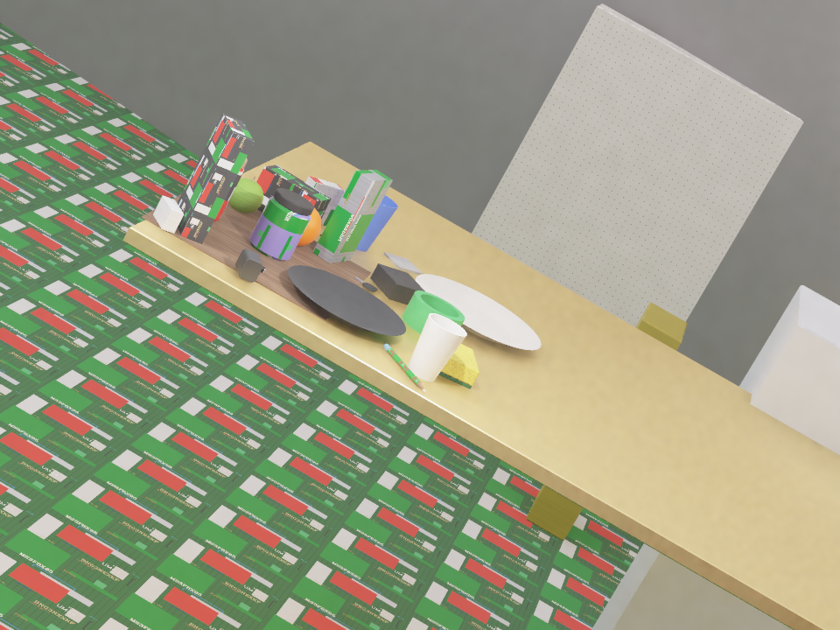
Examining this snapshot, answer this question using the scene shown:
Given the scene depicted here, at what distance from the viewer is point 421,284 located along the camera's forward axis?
3.751m

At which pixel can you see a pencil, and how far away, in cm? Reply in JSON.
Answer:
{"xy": [403, 367], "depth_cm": 329.7}

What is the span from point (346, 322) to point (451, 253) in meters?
0.827

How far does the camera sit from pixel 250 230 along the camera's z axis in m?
3.578

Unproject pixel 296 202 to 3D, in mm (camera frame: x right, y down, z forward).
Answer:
(-210, -191, 3466)

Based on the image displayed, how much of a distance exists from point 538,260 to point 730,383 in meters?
2.388

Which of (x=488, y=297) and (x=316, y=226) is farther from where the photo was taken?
(x=488, y=297)

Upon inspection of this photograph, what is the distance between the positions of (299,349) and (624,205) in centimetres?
126.1

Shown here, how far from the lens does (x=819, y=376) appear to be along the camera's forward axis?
4.213m

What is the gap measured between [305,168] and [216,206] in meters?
0.851

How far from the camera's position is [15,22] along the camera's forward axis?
7.630 m

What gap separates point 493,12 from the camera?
269.20 inches

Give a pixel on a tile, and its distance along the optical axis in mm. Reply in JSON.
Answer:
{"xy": [402, 263], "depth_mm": 3872}

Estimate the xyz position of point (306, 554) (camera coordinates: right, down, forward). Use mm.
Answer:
(-261, 552, 4710)

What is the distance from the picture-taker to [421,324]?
3529mm

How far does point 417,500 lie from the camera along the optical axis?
536.1cm

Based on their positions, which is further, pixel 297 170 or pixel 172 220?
pixel 297 170

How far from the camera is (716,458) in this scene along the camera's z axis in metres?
3.748

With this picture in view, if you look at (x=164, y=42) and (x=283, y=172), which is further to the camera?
(x=164, y=42)
